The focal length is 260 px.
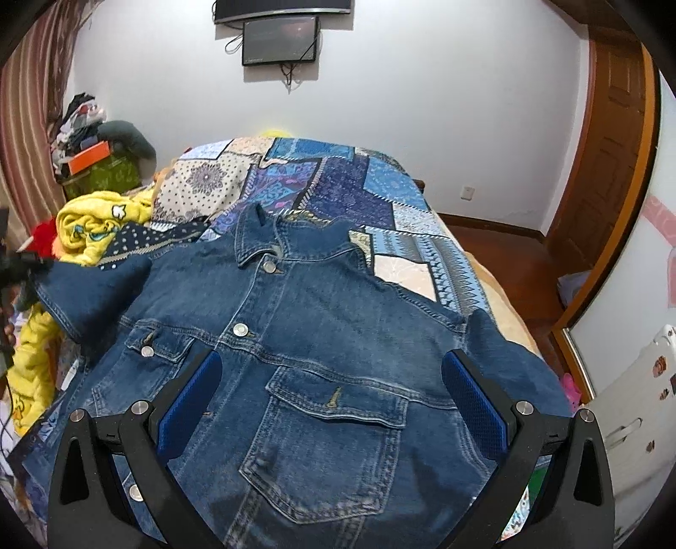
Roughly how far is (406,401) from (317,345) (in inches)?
4.33

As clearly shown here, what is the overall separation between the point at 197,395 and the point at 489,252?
5.735 ft

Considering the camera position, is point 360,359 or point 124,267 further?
point 124,267

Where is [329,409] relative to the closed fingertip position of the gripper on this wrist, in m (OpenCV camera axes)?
(-0.002, 0.075, 0.076)

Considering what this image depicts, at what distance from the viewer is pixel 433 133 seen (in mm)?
1269

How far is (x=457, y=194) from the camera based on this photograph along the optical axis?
59.92 inches

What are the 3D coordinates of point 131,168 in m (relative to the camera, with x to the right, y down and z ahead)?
(-1.284, -0.715, 1.206)

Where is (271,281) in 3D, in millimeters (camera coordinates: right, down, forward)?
(-73, 3, 323)

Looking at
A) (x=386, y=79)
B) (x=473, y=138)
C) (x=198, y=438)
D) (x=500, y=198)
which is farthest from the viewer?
(x=500, y=198)

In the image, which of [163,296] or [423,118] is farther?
[423,118]

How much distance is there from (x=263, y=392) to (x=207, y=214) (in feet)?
1.60

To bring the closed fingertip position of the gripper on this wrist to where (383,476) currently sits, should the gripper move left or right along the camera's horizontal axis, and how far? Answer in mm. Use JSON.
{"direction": "right", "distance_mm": 39}

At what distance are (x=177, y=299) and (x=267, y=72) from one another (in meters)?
1.35

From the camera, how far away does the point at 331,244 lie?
0.36 metres

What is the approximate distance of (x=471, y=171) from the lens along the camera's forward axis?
140.5 cm

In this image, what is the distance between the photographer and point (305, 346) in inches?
10.54

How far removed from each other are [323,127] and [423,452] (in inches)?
58.51

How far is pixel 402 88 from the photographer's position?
3.604ft

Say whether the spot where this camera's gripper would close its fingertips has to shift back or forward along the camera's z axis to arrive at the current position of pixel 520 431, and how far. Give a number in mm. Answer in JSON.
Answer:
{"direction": "back", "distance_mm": 78}

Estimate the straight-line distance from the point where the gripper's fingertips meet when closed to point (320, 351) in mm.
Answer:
141

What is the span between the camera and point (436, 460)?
6.47 inches

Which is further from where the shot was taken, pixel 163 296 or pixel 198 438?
pixel 163 296

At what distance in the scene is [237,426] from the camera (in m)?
0.18

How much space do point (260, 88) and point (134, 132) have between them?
0.81 metres

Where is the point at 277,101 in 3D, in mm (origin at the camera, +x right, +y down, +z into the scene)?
(-286, -969, 1163)

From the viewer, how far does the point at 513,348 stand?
23.4cm

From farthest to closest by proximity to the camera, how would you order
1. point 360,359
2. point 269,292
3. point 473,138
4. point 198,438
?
point 473,138 > point 269,292 > point 360,359 > point 198,438
